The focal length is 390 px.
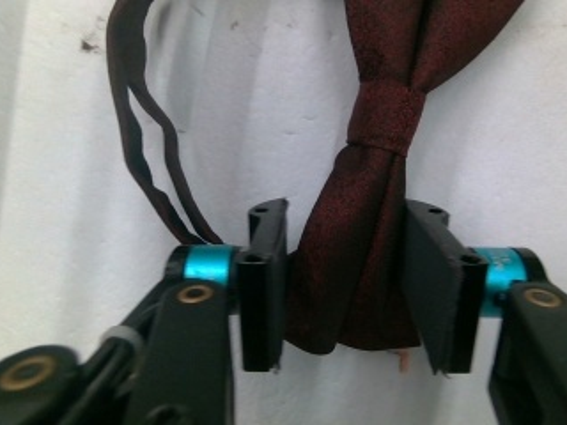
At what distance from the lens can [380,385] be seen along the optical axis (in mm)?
111

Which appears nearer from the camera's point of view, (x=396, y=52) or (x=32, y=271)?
(x=396, y=52)

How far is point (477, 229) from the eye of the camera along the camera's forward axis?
0.107 meters

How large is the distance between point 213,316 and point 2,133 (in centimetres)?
12.0

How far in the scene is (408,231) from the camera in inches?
3.37

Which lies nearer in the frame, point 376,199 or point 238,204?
point 376,199

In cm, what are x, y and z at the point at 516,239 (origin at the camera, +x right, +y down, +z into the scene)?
(6.6, 0.8, 10.4)

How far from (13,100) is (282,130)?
94mm

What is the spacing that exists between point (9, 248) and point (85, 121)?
5.1 cm

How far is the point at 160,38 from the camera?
12.5 centimetres

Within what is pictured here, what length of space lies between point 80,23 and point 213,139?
6.1 centimetres

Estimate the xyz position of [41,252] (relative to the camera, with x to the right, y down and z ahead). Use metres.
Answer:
(-0.080, 0.013, 0.132)

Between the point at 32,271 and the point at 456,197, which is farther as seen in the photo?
the point at 32,271

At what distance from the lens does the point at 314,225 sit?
87mm

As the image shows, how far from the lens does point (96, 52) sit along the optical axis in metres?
0.130

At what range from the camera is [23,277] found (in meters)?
0.133

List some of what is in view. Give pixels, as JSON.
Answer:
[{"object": "bow tie", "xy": [374, 114]}]

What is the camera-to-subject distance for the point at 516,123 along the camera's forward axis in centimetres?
10.5
